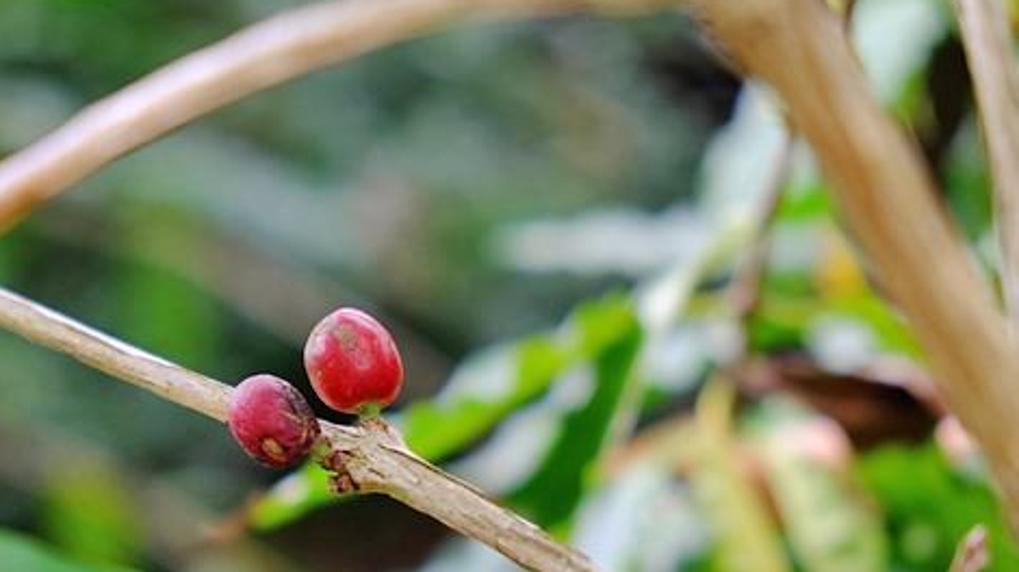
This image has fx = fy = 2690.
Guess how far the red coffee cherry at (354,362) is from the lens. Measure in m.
0.372m

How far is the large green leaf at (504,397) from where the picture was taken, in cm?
64.7cm

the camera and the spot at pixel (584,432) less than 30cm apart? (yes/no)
No

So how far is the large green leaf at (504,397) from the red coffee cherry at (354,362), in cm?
27.9cm

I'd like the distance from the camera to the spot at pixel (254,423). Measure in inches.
14.4in

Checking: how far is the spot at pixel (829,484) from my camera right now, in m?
0.643m

